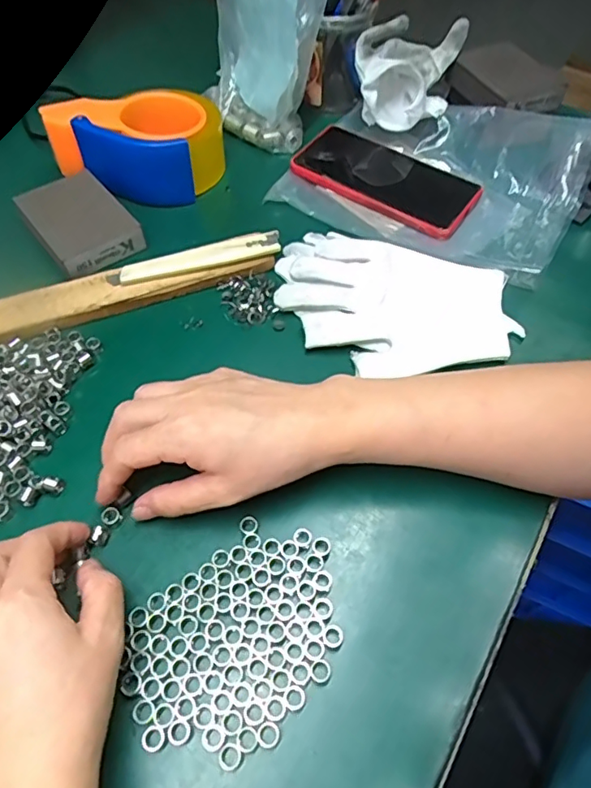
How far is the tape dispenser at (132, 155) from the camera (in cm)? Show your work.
Endpoints: (54, 159), (223, 139)
Real size ~ 15.5 cm
Size in pixels = sqrt((223 - 54)**2 + (159 - 139)**2) = 170 px
Focal length ~ 530 px
Depth = focal length * real size / size in pixels = 530 * 15.5 / 170 = 48.3 cm
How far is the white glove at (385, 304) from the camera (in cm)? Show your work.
Endpoints: (275, 273), (525, 335)
Real size ~ 19.4 cm
Size in pixels = sqrt((525 - 275)**2 + (335 - 273)**2) = 258 px
Depth = focal length * real size / size in pixels = 530 * 19.4 / 258 = 39.9 cm
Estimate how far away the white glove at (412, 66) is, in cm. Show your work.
Endpoints: (404, 15), (404, 132)
Real size ~ 11.4 cm
Size in pixels = 132 - 15 = 117 px
Depth = focal length * real size / size in pixels = 530 * 11.4 / 117 = 51.6 cm
